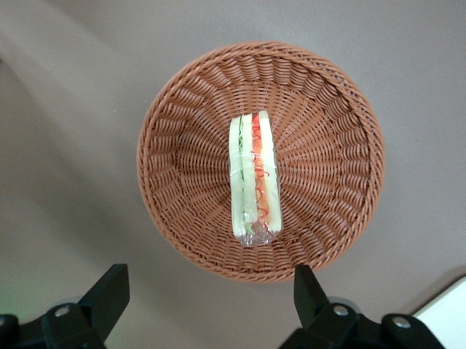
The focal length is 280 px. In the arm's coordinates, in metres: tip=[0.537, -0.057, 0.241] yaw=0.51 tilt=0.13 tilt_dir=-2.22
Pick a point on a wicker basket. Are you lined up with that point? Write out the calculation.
Wicker basket: at (320, 160)
Going straight down, the gripper lands at: (236, 202)
Error right in the picture ~ 0.098 m
Error up in the picture ~ 0.029 m
Picture right, in the arm's axes = (cos(yaw), sin(yaw)) = (cos(0.51), sin(0.51)) = (0.873, 0.488)
Picture up, in the arm's axes = (-sin(yaw), cos(yaw)) = (-0.488, 0.873)
Move = error right * picture right + error up * picture up = 0.098 * (0.873, 0.488) + 0.029 * (-0.488, 0.873) = (0.071, 0.073) m
Target = tip + move = (0.537, -0.057) + (0.071, 0.073) = (0.608, 0.016) m
Length of the move = sqrt(0.071**2 + 0.073**2) = 0.102 m
Lined up (within 0.02 m)? 0.102 >= 0.02, so no
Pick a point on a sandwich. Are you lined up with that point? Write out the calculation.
Sandwich: at (254, 177)
Going straight down, the gripper lands at: (236, 202)
Error right in the picture ~ 0.017 m
Error up in the picture ~ 0.024 m
Picture right, in the arm's axes = (cos(yaw), sin(yaw)) = (cos(0.51), sin(0.51)) = (0.873, 0.488)
Picture up, in the arm's axes = (-sin(yaw), cos(yaw)) = (-0.488, 0.873)
Move = error right * picture right + error up * picture up = 0.017 * (0.873, 0.488) + 0.024 * (-0.488, 0.873) = (0.003, 0.029) m
Target = tip + move = (0.537, -0.057) + (0.003, 0.029) = (0.540, -0.028) m
Length of the move = sqrt(0.003**2 + 0.029**2) = 0.029 m
Lined up (within 0.02 m)? 0.029 >= 0.02, so no
